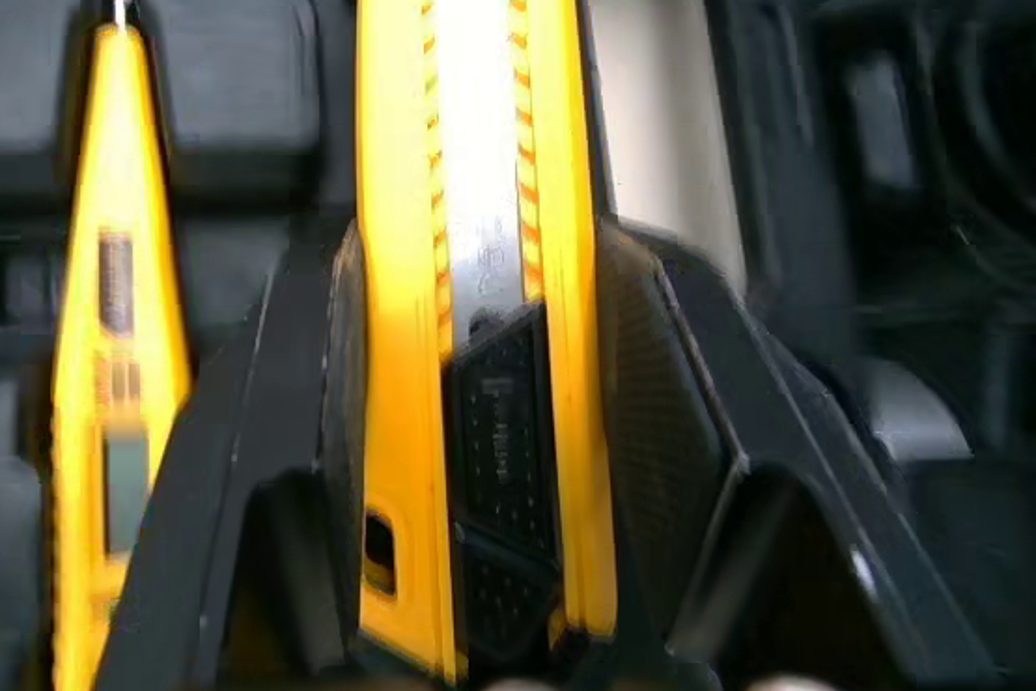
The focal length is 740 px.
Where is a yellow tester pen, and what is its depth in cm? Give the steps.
Pixel: (122, 378)
Edges: (60, 326), (183, 339)
Apparent size = sqrt((183 - 60)**2 + (339 - 326)**2) = 124 px
Real size ~ 1.7 cm
Distance from the camera = focal length * real size / apparent size = 740 * 1.7 / 124 = 10.1 cm
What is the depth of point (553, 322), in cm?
8.8
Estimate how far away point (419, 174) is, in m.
0.090
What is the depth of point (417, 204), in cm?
9.0
